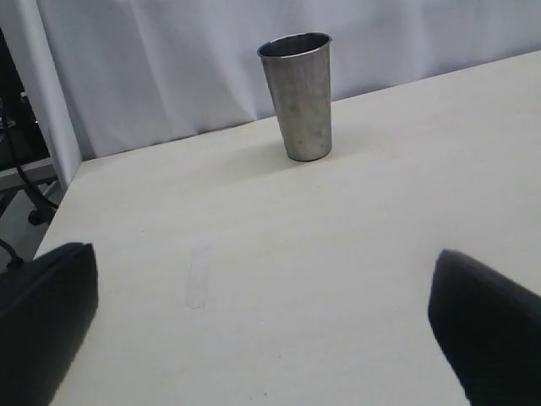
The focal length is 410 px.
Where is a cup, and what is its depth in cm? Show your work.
Position in the image: (297, 95)
Edge pixels: (294, 35), (295, 160)
Size in the image = sqrt((295 - 294)**2 + (160 - 35)**2) = 125 px
Real size ~ 16.5 cm
Depth = focal length * real size / size in the image = 410 * 16.5 / 125 = 54.1 cm
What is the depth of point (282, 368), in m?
0.304
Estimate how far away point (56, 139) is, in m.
0.651
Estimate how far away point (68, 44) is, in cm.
60.7
